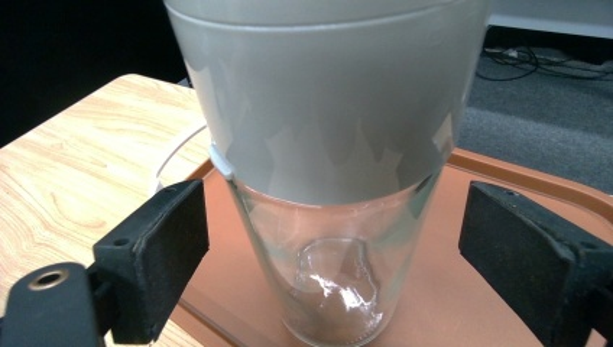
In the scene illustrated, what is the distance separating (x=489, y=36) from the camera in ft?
5.380

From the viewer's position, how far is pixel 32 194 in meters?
0.365

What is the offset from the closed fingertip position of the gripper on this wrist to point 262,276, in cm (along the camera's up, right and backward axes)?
(-5.1, -3.3, -6.0)

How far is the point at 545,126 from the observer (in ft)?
4.117

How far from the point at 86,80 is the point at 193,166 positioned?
3.154ft

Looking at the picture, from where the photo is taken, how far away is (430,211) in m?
0.191

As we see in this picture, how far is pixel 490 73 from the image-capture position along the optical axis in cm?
154.6

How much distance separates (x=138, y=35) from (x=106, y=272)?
1.328m

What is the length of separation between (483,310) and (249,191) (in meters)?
0.140

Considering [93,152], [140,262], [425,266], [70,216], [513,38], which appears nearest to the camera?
[140,262]

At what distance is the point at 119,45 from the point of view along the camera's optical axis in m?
1.097

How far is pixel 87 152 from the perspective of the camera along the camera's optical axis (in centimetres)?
40.8

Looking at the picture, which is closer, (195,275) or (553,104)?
(195,275)

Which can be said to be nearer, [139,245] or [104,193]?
[139,245]

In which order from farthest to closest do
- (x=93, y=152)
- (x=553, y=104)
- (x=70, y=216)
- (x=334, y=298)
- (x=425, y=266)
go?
(x=553, y=104), (x=93, y=152), (x=70, y=216), (x=425, y=266), (x=334, y=298)

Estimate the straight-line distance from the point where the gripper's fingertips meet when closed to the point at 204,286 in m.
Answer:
0.104

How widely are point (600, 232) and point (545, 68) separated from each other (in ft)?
5.837

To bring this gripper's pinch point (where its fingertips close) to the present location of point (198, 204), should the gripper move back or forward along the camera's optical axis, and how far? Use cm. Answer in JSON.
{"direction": "back", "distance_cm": 2.3}

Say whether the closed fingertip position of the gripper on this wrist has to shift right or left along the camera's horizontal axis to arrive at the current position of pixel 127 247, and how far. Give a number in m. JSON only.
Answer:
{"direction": "left", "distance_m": 0.044}

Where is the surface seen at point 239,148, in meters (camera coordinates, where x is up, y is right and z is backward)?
(0.005, -0.013, -0.063)

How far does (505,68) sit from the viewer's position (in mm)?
1560

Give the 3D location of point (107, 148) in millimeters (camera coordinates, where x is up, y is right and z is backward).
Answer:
(33, -260, -410)

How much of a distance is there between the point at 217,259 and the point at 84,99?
1.564 ft

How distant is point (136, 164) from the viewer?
1.261 ft

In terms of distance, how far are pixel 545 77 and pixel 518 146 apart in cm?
55.9

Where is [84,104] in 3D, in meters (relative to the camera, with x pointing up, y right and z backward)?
(0.108, -0.350, -0.493)

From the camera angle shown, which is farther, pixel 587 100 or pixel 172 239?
pixel 587 100
